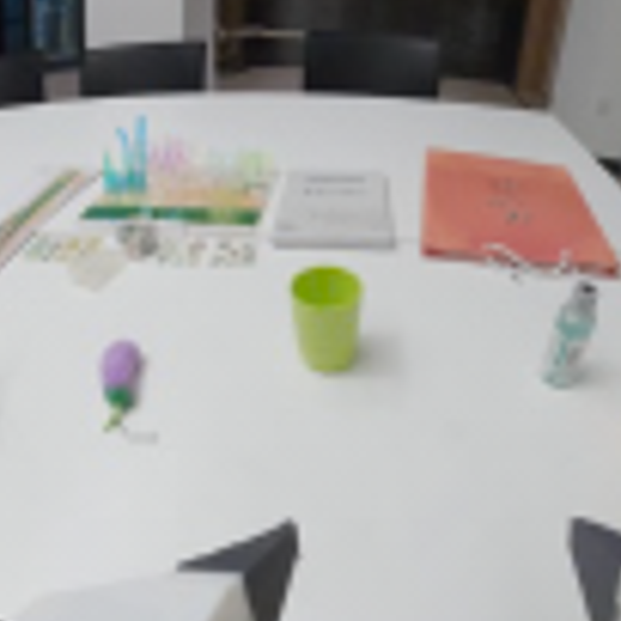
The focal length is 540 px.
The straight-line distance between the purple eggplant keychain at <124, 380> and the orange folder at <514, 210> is 63.5 cm.
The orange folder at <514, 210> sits 80.2 cm from the camera.
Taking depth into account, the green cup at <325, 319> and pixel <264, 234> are 30.2 cm apart.
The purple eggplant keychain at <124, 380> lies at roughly 50.7 cm from the camera.
